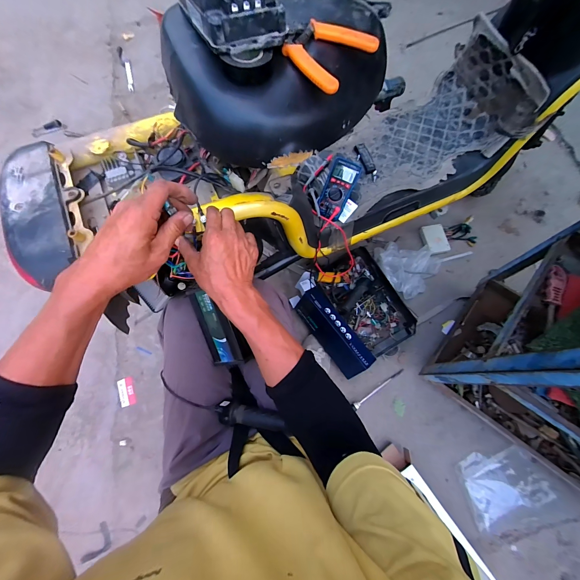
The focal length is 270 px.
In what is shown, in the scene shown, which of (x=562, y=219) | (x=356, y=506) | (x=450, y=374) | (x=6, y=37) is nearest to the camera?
(x=356, y=506)

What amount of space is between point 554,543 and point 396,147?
1.166 m

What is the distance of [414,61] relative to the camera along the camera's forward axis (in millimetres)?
1194

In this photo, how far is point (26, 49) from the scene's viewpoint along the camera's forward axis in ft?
4.297

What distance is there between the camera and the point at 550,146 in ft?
3.384

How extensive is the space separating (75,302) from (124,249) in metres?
0.072

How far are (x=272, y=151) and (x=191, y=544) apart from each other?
449 mm

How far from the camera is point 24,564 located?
0.226 meters

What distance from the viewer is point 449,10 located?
1.287 meters

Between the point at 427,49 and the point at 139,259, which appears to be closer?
the point at 139,259

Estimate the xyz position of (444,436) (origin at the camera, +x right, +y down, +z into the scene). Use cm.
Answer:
(48.2, 45.6, 84.0)

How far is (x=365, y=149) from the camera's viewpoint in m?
0.684

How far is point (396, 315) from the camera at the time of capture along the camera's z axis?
0.915m

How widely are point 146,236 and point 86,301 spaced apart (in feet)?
0.292

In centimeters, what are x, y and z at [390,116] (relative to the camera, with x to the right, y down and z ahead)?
(27.4, -47.5, 73.4)

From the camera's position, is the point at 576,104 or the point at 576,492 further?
the point at 576,104

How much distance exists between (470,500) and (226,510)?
31.75 inches

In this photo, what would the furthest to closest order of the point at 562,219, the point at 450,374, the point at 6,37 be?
1. the point at 6,37
2. the point at 562,219
3. the point at 450,374

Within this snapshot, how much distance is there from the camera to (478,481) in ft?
2.592

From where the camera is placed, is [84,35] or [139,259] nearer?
[139,259]

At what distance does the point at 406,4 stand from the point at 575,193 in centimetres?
117.6

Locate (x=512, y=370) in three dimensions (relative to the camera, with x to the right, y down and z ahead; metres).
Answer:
(0.365, 0.131, 0.441)

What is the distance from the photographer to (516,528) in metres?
0.757
